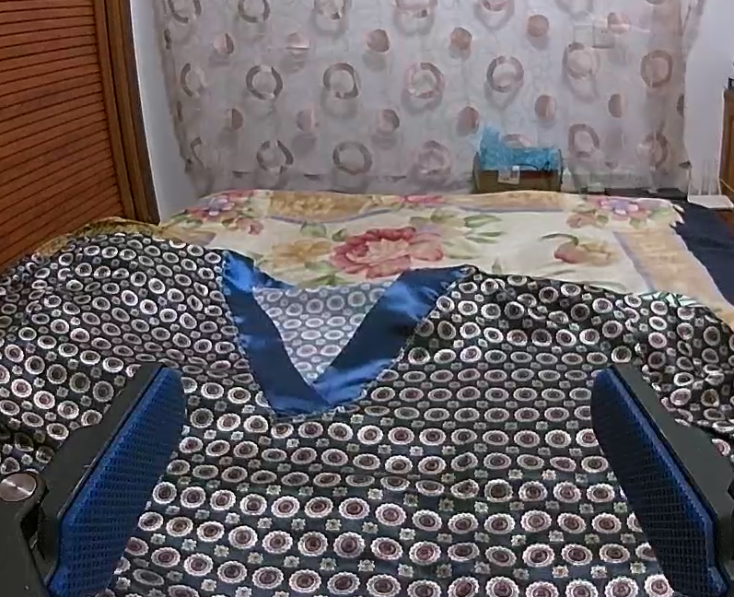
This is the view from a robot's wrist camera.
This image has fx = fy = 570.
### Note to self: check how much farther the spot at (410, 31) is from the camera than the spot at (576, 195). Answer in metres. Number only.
0.45

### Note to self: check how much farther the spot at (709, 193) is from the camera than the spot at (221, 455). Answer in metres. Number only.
1.68

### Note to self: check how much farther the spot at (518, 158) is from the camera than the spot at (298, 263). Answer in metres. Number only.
0.74

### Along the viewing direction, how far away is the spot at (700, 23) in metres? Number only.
1.75

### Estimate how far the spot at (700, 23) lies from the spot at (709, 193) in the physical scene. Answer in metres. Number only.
0.70

